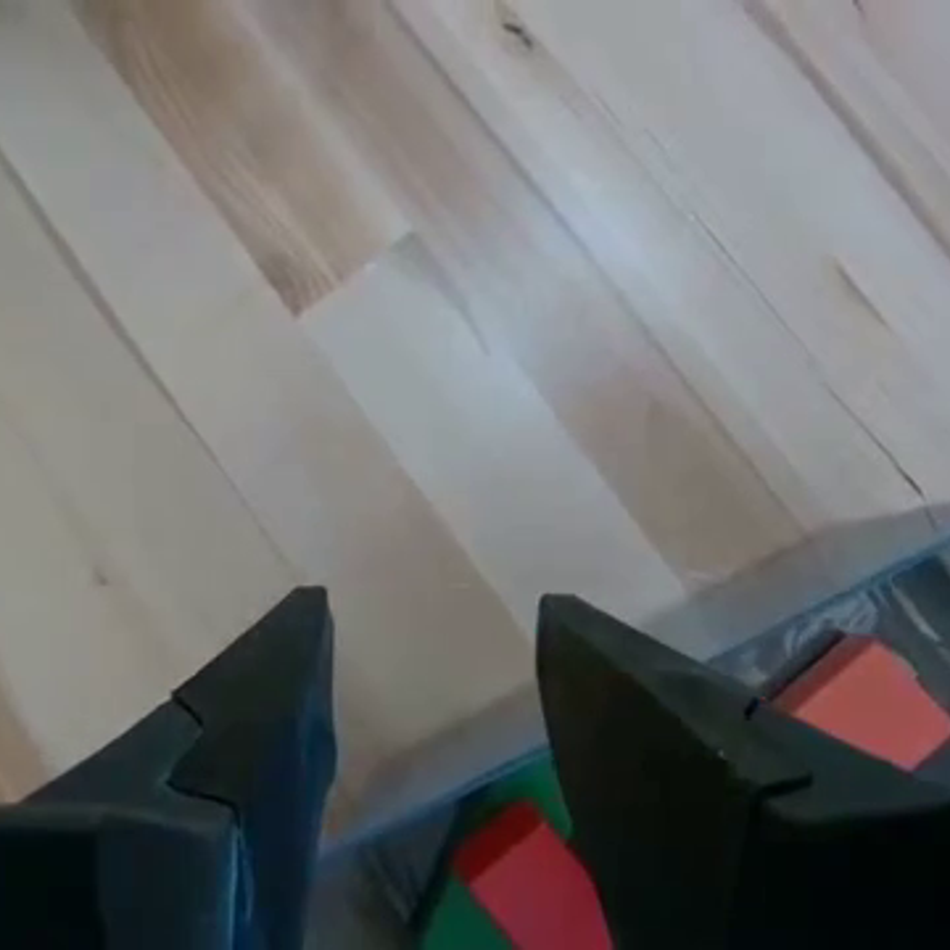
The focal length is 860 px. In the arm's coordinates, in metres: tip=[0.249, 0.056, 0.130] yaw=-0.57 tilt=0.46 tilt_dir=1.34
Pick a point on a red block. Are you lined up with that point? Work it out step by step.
Red block: at (856, 697)
Spot straight below the gripper: (469, 581)
Gap right in the image ≈ 0.096 m
Gap up in the image ≈ -0.028 m
Image right, in the arm's axes = (cos(yaw), sin(yaw)) = (cos(-0.57), sin(-0.57)) = (0.842, -0.540)
Image up, in the arm's axes = (-sin(yaw), cos(yaw)) = (0.540, 0.842)
Move = gap right × image right + gap up × image up = 0.096 × (0.842, -0.540) + (-0.028) × (0.540, 0.842) = (0.066, -0.075) m
Target = tip + move = (0.249, 0.056) + (0.066, -0.075) = (0.315, -0.019) m
Distance to move = √(0.066² + (-0.075)²) = 0.100 m
Lined up (within 0.02 m)? 0.100 ≥ 0.02, so no
